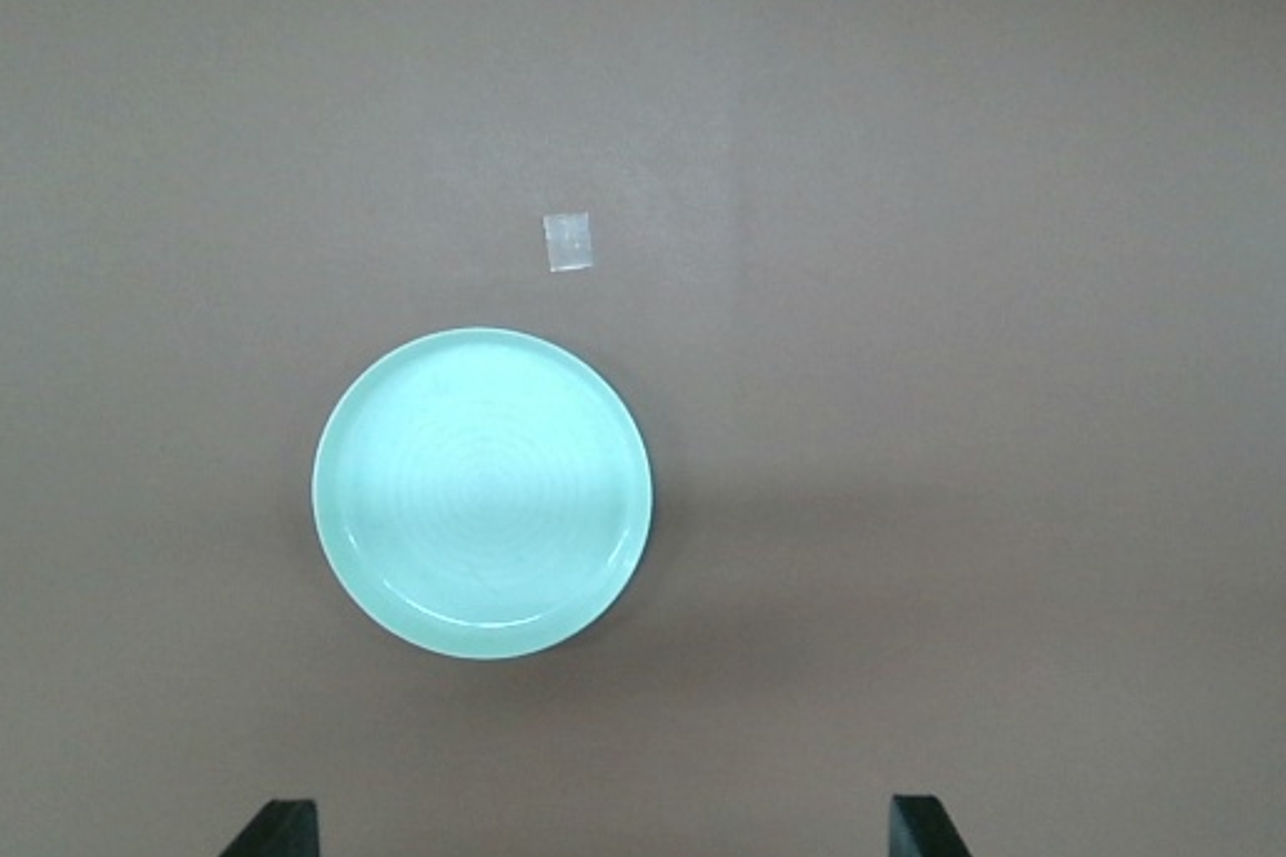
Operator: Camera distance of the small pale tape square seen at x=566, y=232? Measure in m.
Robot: Roughly 0.528 m.
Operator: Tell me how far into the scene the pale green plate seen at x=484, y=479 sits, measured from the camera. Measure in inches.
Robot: Roughly 21.4 in.
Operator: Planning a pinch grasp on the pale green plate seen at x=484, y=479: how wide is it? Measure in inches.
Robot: Roughly 7.3 in.
